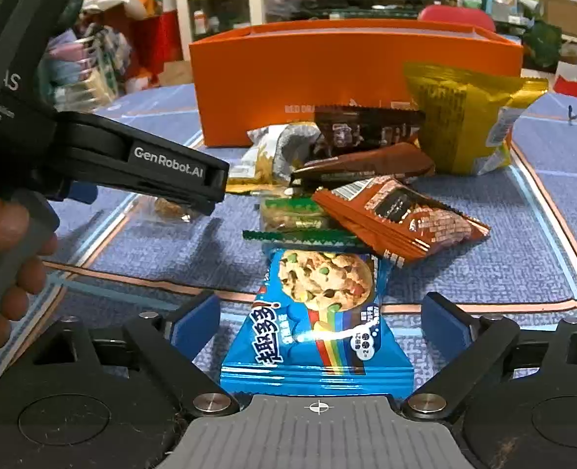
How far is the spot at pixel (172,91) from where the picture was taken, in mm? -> 573 mm.
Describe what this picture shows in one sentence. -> A gripper with two padded fingers is positioned around a blue packet with a rainbow design on a striped blue cloth, with other shiny packets and an orange box behind it and a hand holding a black device at the left.
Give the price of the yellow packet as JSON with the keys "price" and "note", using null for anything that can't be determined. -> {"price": null, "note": "The price can't be told from the photo."}
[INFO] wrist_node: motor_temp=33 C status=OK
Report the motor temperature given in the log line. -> 33 C
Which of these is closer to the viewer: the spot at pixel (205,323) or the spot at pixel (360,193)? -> The spot at pixel (205,323).
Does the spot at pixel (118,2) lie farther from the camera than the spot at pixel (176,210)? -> Yep.
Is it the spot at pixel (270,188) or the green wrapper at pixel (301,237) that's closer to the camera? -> The green wrapper at pixel (301,237).
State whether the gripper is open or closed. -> It is open.
